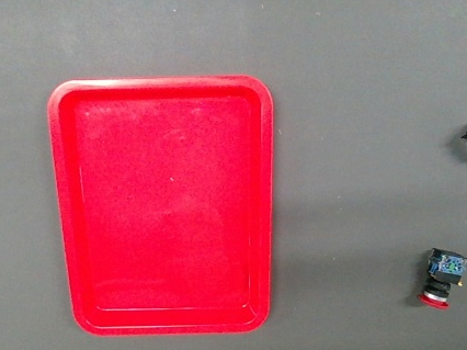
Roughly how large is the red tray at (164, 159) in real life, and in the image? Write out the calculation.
True span ≈ 33.4 cm
Edges: (159, 78), (167, 332)
Span in the image = √((167 - 159)² + (332 - 78)²) = 254 px
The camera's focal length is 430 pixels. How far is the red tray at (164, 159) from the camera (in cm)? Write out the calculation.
Depth = focal length · true span / span in the image = 430 · 33.4 / 254 = 56.5 cm
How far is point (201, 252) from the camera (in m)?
0.577
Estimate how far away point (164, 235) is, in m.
0.569
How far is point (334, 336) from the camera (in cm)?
61.8
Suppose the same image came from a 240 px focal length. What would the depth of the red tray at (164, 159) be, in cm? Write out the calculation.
Depth = focal length · true span / span in the image = 240 · 33.4 / 254 = 31.6 cm
